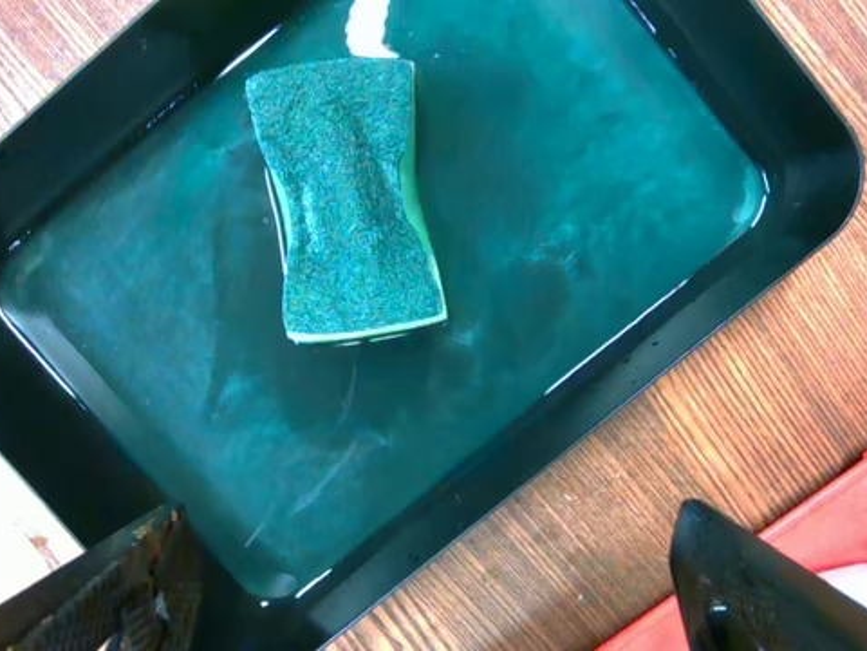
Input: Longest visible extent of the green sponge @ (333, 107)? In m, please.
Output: 0.090 metres.
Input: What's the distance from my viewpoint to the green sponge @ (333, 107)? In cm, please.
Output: 18.9 centimetres.
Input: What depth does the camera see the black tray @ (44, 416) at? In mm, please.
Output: 216 millimetres.
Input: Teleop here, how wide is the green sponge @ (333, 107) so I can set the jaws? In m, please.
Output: 0.047 metres.
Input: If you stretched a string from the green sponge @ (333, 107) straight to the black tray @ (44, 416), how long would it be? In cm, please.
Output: 15.5 centimetres.
